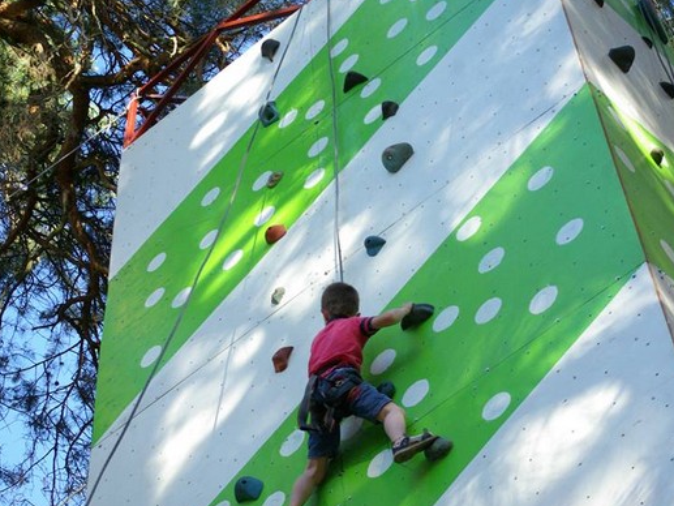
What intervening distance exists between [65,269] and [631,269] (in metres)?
5.65

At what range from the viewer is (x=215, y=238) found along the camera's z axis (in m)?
4.98

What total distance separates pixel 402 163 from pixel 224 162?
117cm

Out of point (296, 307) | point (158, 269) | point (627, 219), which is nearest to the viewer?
point (627, 219)

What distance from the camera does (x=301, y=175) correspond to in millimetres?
4800

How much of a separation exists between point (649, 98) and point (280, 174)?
1381mm

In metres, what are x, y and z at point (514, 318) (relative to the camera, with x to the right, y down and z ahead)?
(0.48, 0.18, 3.54)

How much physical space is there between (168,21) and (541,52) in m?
4.33

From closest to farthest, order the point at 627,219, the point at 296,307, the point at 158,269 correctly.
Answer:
the point at 627,219 → the point at 296,307 → the point at 158,269

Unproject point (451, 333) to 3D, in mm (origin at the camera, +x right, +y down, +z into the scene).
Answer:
(326, 228, 3713)

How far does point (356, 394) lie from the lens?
3733 millimetres

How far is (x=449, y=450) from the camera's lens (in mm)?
3426

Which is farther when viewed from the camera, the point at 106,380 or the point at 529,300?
the point at 106,380

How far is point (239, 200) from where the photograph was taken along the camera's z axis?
5.03 meters

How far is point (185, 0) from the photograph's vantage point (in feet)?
26.5

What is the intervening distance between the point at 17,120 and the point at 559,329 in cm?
448

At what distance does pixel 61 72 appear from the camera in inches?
297

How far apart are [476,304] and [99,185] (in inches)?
192

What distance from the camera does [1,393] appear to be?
8305mm

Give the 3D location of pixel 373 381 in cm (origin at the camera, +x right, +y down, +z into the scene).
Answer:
(11, 38, 387)

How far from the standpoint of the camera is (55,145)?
25.9 ft

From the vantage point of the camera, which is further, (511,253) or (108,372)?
(108,372)

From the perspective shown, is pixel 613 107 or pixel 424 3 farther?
pixel 424 3
